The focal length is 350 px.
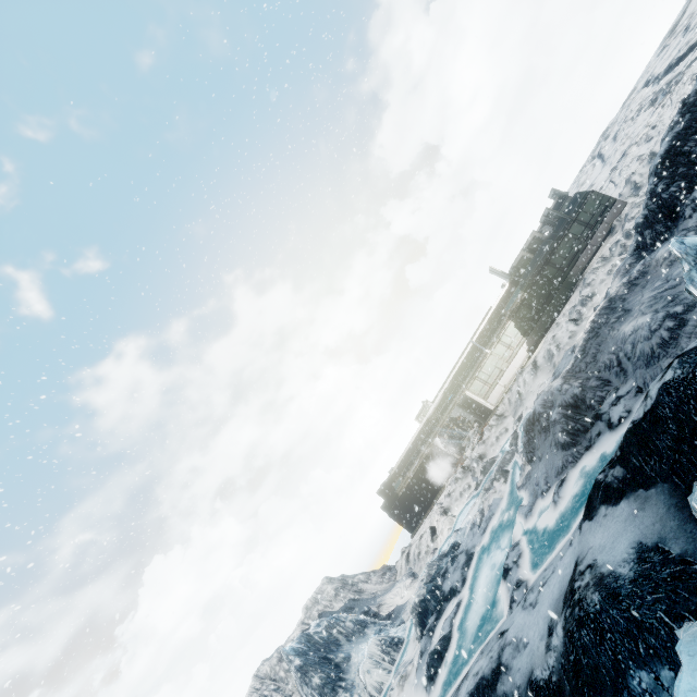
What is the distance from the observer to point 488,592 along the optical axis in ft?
43.7

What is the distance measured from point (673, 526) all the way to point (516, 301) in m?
25.5

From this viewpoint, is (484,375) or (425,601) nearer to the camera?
(425,601)

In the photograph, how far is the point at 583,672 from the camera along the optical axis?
5.99 metres

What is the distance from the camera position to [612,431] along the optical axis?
1088cm

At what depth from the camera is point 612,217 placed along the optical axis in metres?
26.0

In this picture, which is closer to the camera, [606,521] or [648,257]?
[606,521]

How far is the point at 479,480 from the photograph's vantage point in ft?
77.8

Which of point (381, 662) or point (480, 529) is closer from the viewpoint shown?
point (480, 529)

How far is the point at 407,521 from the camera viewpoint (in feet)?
107

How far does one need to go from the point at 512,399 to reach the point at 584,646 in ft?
72.3

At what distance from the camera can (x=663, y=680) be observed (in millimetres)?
4867

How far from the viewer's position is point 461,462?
2917cm

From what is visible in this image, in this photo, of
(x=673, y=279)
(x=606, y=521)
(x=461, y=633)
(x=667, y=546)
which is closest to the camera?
(x=667, y=546)

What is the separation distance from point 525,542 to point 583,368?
6852mm

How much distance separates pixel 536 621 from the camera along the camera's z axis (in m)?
8.31

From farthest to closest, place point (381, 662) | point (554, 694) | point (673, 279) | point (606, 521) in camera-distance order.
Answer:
1. point (381, 662)
2. point (673, 279)
3. point (606, 521)
4. point (554, 694)

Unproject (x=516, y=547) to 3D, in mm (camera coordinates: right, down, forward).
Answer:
(5952, 7031, 12328)

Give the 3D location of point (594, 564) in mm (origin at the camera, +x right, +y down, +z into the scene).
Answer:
(4952, 4359, 7027)

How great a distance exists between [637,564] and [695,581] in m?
0.90

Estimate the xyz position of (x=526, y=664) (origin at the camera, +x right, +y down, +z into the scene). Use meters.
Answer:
(3.97, 7.06, 7.77)

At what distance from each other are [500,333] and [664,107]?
83.5 ft

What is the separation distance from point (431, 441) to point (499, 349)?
10213mm
